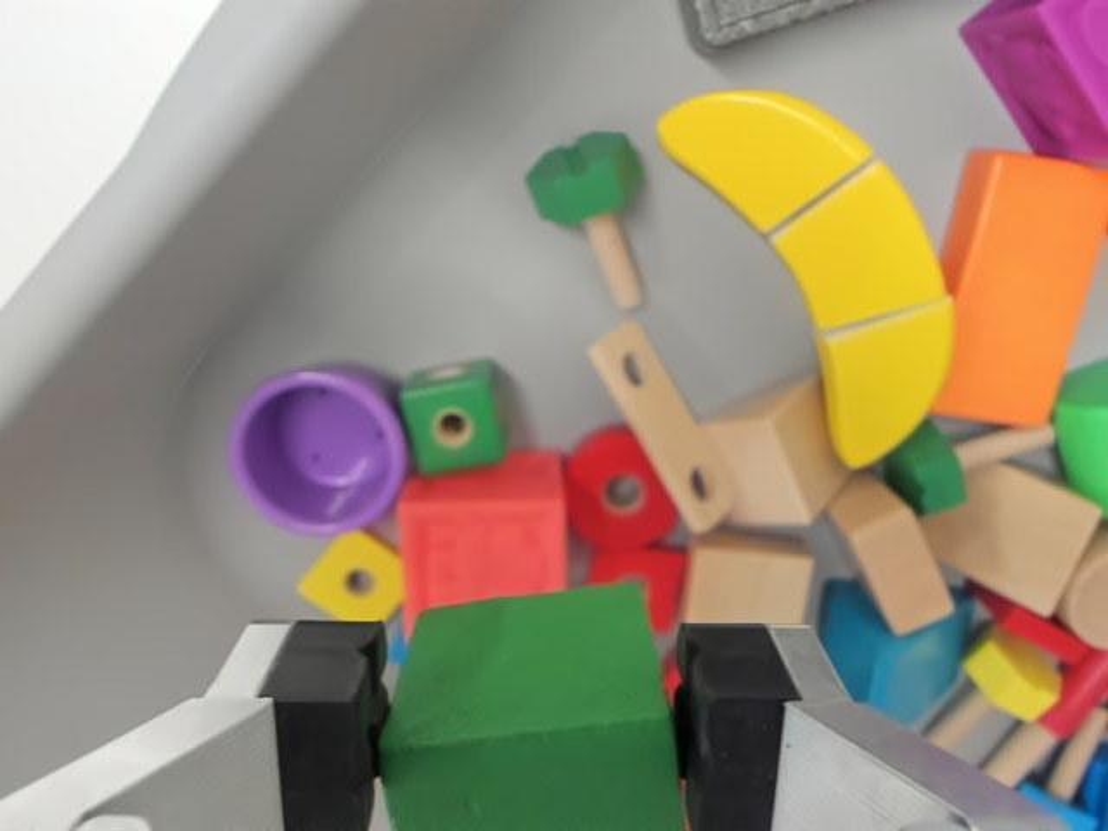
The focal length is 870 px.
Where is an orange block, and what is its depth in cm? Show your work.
Pixel: (1025, 234)
Edge pixels: (979, 420), (1044, 158)
Size in pixels = √((1044 − 979)² + (420 − 158)²) = 270 px
Physical size ≈ 9.0 cm
Distance = focal length × physical size / size in pixels = 870 × 9.0 / 270 = 29.0 cm
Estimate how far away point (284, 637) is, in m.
0.111
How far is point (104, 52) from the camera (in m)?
0.294
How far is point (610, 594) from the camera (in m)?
0.132
